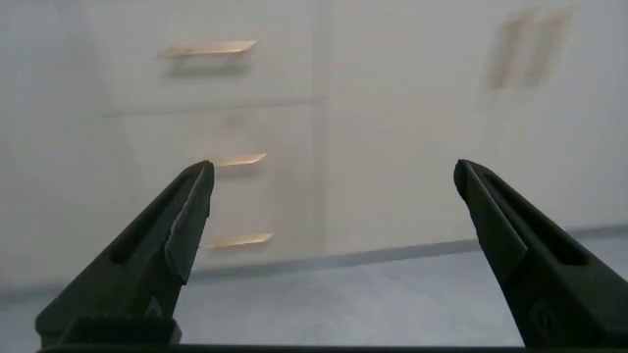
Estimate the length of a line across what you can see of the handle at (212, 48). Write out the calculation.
True size ≈ 15.9 cm
Edge pixels: (163, 52), (252, 46)
Apparent size = √((252 - 163)² + (52 - 46)²) = 89 px
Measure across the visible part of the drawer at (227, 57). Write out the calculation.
True size ≈ 39.2 cm
Edge pixels: (92, 57), (312, 57)
Apparent size = 312 - 92 = 220 px
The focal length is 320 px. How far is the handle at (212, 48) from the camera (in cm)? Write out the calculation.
Depth = focal length · true size / apparent size = 320 · 15.9 / 89 = 57.2 cm
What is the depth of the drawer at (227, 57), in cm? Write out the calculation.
Depth = focal length · true size / apparent size = 320 · 39.2 / 220 = 57.0 cm
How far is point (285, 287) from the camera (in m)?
0.892
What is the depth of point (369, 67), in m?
0.664
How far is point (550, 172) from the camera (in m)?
0.942
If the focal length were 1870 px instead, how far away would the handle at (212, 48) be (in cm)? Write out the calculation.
Depth = focal length · true size / apparent size = 1870 · 15.9 / 89 = 334.1 cm
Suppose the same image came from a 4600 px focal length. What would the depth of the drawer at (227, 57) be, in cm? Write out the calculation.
Depth = focal length · true size / apparent size = 4600 · 39.2 / 220 = 819.6 cm
